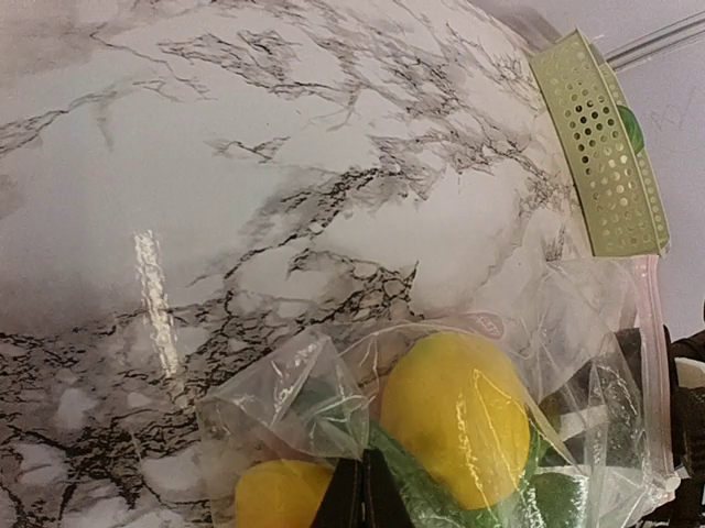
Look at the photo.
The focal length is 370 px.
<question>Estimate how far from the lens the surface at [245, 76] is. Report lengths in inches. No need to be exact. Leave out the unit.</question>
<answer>6</answer>
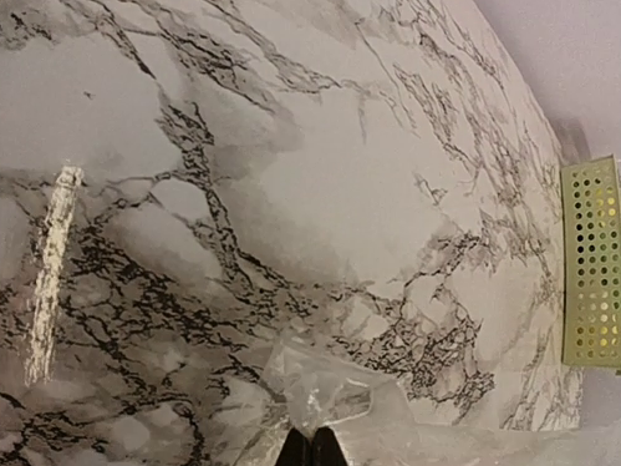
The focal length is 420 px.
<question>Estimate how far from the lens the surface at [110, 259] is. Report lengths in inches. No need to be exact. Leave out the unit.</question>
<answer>4</answer>
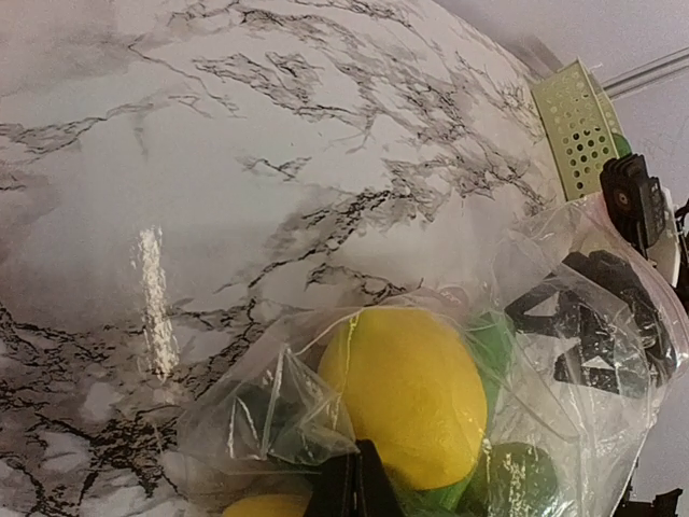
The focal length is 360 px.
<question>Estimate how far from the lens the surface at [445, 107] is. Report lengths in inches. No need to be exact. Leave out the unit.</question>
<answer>10</answer>
